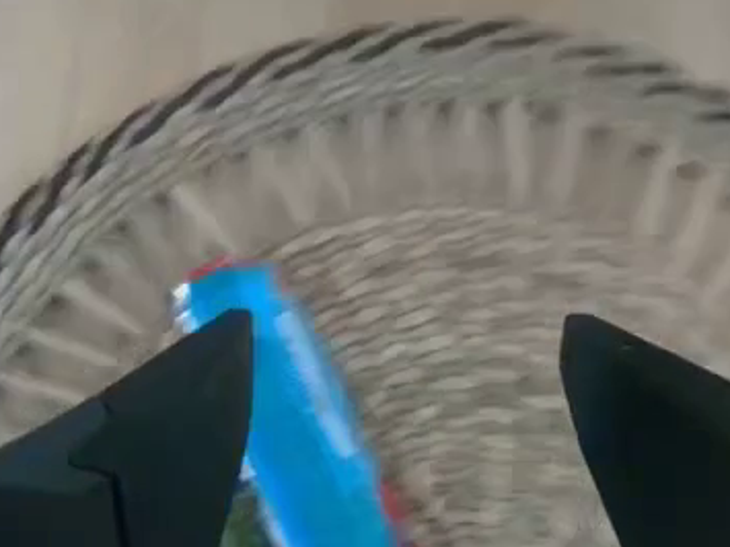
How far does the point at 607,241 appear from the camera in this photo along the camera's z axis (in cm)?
20.8

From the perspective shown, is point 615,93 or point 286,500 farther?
point 615,93

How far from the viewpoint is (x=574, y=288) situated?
0.665 feet

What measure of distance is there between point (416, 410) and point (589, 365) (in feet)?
0.320

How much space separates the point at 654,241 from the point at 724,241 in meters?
0.022

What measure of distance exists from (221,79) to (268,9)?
34 mm

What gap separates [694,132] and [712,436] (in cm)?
17.5

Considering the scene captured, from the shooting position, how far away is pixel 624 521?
90 millimetres

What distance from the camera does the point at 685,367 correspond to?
86 mm

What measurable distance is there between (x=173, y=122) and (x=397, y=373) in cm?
10.5

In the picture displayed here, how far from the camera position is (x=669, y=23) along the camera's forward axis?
0.751ft

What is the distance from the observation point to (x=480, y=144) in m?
0.212

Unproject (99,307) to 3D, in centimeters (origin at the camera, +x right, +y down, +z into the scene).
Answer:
(-7.9, 1.0, 19.4)

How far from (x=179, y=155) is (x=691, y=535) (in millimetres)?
174

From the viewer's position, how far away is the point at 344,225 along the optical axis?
20.3 cm

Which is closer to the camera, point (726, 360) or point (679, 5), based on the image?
point (726, 360)

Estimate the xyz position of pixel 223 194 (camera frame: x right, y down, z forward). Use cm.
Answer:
(-4.5, -2.5, 20.5)

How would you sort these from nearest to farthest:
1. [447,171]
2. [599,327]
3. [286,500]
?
1. [599,327]
2. [286,500]
3. [447,171]

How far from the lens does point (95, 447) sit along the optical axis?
6.3 cm

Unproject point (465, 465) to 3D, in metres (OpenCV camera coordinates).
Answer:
(0.028, 0.053, 0.187)

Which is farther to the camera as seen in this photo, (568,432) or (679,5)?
(679,5)

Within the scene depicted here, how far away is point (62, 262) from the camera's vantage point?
0.195 meters

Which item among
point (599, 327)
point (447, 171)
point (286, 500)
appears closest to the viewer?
point (599, 327)
